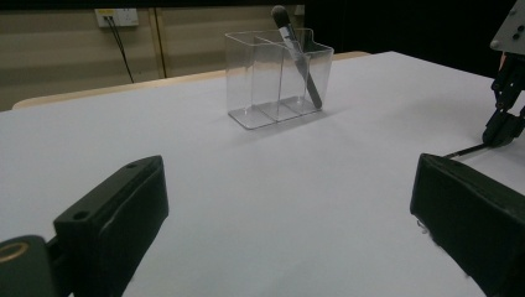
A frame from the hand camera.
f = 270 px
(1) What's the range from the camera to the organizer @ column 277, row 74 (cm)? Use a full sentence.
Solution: From the lens, the organizer @ column 277, row 74 is about 30.6 cm away.
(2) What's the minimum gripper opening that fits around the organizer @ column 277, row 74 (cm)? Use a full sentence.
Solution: The breadth of the organizer @ column 277, row 74 is about 13.1 cm.
